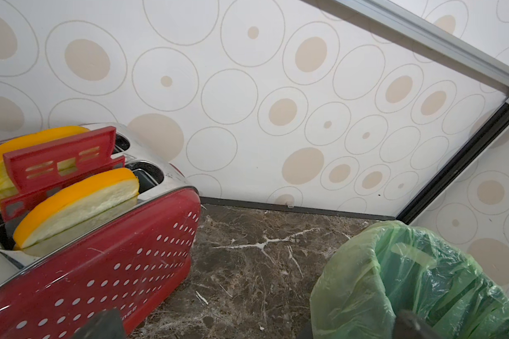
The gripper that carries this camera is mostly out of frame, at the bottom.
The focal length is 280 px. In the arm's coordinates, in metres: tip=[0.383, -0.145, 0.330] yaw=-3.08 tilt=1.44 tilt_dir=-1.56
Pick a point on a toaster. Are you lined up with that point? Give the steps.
Toaster: at (84, 290)
Spot straight below the gripper: below the picture
Offset right in the picture ≈ -0.089 m
Offset up in the picture ≈ 0.086 m
Picture right, in the arm's axes = (cos(yaw), sin(yaw)) = (cos(-3.08), sin(-3.08)) = (-0.998, -0.062)
Picture up, in the arm's axes = (-sin(yaw), cos(yaw)) = (0.062, -0.998)
Move = offset right × picture right + offset up × picture up = -0.089 × (-0.998, -0.062) + 0.086 × (0.062, -0.998) = (0.094, -0.080) m
Target = tip + move = (0.383, -0.145) + (0.094, -0.080) = (0.477, -0.225) m
Length of the move = √(0.094² + (-0.080)²) = 0.123 m
Lined up (within 0.02 m)? 0.123 ≥ 0.02, so no
